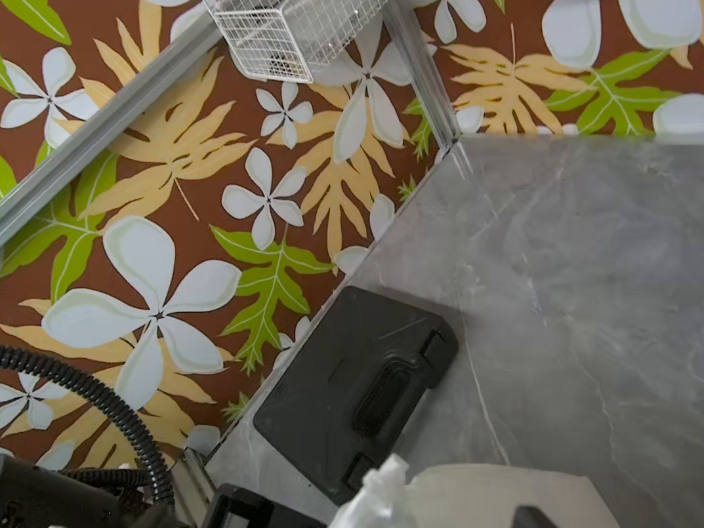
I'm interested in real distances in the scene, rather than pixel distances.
Query: Distance between pixel 109,81 and pixel 636,252 please
A rough figure will do.
Result: approximately 65 centimeters
Query: Distance between pixel 624,437 and pixel 191,133 please
A rough figure will do.
Result: approximately 60 centimeters
Query: Distance between pixel 0,301 and pixel 497,111 please
A rough figure will do.
Result: approximately 79 centimeters
